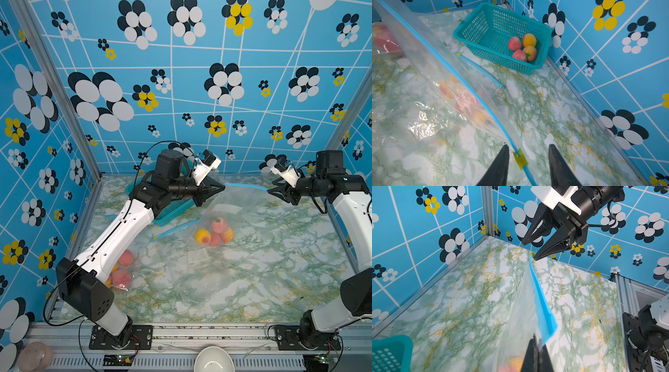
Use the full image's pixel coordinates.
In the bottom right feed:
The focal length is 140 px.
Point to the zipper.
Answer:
(541, 299)

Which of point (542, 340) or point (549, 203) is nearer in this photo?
point (542, 340)

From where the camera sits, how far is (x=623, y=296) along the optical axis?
0.600 meters

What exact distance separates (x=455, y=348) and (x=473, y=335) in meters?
0.054

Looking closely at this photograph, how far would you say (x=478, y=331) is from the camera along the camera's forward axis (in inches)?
18.44

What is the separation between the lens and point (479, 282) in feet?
1.918

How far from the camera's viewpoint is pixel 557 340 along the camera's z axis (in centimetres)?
46.7

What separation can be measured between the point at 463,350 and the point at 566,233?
1.337 feet

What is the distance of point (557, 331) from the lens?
485mm

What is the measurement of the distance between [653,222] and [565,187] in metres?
0.561

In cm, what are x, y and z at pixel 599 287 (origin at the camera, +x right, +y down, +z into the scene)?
(36.9, 3.9, 62.3)

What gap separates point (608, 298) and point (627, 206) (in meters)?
0.360

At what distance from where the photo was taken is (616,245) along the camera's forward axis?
1.963ft

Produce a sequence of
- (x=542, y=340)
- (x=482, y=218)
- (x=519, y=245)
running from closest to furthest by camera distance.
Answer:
(x=542, y=340), (x=482, y=218), (x=519, y=245)

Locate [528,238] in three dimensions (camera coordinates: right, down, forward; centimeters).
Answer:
(1.7, -7.7, 27.5)

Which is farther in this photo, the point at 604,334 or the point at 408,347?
the point at 604,334

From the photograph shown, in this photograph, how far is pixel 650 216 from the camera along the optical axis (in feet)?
1.561

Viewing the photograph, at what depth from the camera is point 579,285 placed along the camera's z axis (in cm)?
62.2
